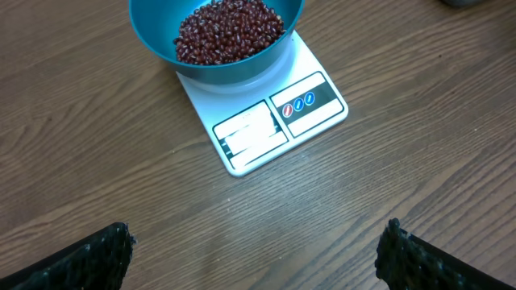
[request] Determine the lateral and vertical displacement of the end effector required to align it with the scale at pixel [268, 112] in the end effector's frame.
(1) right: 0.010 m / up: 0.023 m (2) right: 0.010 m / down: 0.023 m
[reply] (2)
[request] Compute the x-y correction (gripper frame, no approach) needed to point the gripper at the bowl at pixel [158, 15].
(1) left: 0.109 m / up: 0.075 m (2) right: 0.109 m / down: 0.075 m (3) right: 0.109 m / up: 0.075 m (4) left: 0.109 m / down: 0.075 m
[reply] (1)
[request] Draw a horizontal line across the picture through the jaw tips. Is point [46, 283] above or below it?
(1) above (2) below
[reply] (2)
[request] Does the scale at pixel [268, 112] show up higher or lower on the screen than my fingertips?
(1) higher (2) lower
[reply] (1)
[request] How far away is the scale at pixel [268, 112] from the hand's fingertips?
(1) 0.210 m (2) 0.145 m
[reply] (1)
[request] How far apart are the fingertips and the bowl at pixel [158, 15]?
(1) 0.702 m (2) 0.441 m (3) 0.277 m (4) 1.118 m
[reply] (3)
